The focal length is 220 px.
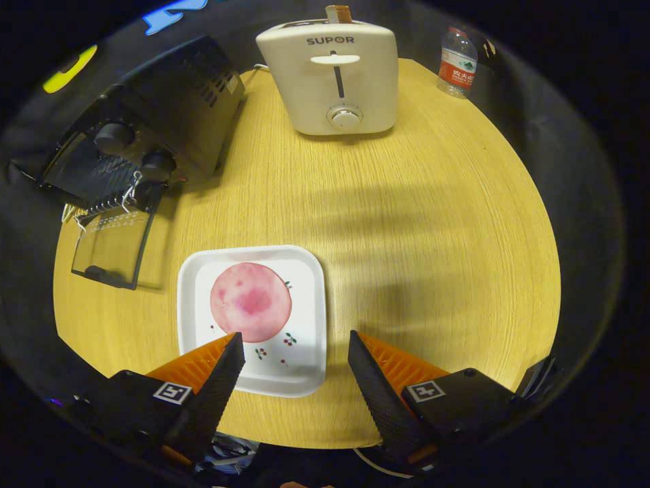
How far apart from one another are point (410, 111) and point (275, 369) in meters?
0.398

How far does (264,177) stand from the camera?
22.6 cm

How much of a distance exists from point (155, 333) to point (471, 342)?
32.3cm

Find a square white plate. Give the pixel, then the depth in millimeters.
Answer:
(304, 271), 182 millimeters

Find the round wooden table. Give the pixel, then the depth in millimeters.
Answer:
(402, 237), 184 millimeters

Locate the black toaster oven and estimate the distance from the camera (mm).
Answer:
[145, 146], 143 mm

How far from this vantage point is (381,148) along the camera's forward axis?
22.7cm

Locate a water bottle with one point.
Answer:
(457, 62)

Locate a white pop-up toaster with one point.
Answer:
(334,74)

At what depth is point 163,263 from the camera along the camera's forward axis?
0.201m

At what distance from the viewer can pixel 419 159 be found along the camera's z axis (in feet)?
0.711

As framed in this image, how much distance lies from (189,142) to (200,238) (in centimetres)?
12.1

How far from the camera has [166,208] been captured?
231 millimetres

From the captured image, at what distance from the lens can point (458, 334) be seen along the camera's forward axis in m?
0.148

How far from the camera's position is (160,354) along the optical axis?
159mm

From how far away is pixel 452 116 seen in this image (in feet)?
0.773

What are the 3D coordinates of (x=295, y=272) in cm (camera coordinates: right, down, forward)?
(-2.5, 2.8, 18.2)

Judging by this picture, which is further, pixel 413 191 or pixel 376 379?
pixel 413 191

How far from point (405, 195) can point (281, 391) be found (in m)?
0.233

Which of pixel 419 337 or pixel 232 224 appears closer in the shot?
pixel 419 337

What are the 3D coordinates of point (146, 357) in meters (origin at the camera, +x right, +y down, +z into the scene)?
(-0.208, 0.158, 0.156)
